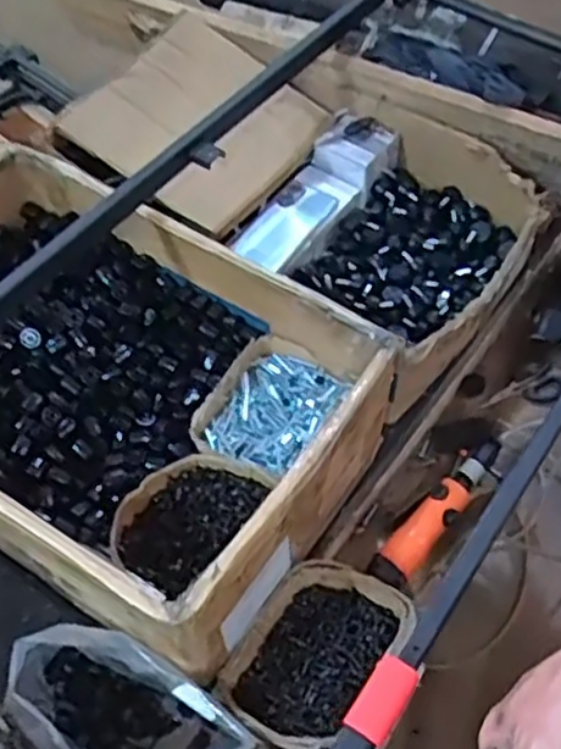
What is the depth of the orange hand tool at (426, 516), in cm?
89.2
